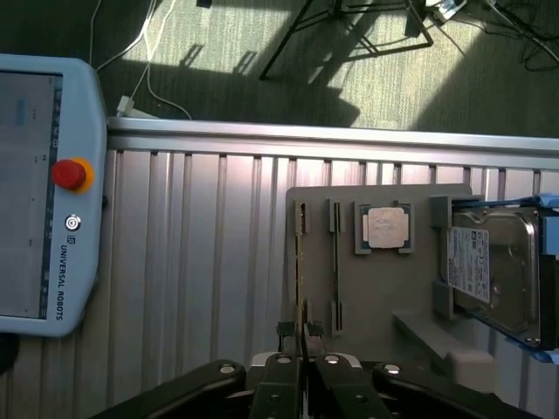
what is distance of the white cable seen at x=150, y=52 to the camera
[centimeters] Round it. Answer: 123 cm
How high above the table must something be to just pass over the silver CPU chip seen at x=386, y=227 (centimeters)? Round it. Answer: 2 cm
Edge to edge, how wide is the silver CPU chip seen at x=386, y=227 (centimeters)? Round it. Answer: 5 cm
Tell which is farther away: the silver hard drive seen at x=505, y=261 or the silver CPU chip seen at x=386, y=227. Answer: the silver CPU chip
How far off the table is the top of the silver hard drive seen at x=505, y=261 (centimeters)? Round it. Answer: 15 cm
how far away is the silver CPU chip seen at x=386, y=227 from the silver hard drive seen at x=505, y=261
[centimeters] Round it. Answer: 12 cm
